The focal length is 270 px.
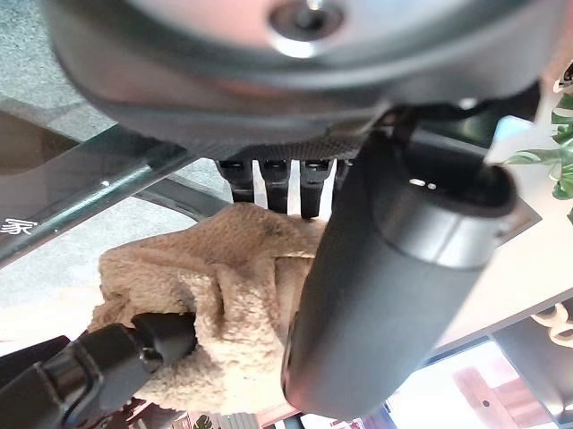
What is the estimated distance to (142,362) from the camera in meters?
0.113

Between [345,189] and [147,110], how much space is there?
46 millimetres

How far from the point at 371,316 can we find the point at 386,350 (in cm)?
1.2

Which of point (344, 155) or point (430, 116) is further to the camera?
point (344, 155)

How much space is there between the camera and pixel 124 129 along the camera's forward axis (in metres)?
0.297

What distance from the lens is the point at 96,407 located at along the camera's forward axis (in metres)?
0.102

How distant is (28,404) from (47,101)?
726mm

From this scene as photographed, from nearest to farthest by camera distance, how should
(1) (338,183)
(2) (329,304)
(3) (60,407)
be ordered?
1. (2) (329,304)
2. (3) (60,407)
3. (1) (338,183)

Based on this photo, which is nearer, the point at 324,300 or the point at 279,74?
the point at 279,74

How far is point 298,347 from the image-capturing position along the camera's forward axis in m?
0.083

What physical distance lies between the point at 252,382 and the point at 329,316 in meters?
0.072

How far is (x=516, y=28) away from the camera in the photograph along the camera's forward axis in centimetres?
3.9

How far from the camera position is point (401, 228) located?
5.1 cm

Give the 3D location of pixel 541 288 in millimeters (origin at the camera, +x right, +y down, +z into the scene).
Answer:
(975, 253, 1093)

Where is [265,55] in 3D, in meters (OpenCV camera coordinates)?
(-0.006, -0.028, 0.045)

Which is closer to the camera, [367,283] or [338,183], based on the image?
[367,283]

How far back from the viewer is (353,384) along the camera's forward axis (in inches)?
3.00

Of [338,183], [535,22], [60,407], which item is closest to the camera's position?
[535,22]

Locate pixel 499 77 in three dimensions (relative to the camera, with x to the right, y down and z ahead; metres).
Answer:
(0.034, -0.025, 0.046)

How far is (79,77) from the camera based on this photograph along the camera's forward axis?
0.052 metres

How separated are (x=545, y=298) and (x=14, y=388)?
1.483 metres

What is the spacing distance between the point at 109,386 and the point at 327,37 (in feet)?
0.445

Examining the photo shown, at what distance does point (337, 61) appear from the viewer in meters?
0.046
